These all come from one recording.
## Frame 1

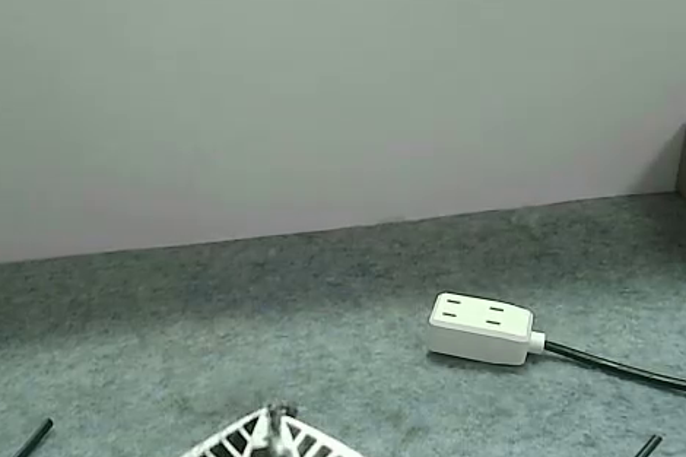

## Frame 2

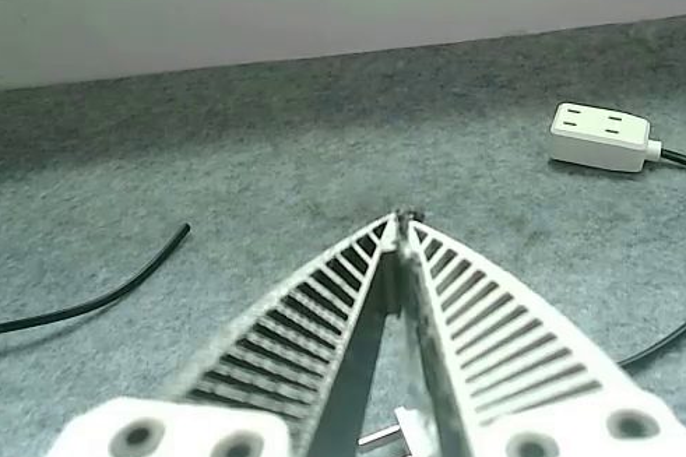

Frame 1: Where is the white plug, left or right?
Right.

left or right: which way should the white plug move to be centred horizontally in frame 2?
Left.

